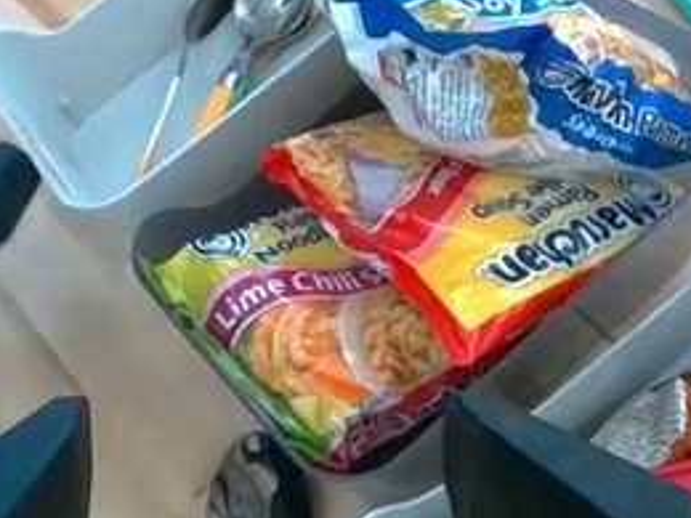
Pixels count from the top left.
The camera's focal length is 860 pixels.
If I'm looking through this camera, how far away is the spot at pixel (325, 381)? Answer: 28.2 cm.
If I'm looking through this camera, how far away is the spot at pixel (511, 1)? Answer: 29.9 cm.
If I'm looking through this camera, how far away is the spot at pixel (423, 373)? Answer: 29.9 cm.
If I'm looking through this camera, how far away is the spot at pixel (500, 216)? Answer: 30.4 cm.
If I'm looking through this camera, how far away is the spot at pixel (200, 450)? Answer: 36.7 cm.
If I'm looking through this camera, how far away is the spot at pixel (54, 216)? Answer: 44.6 cm.
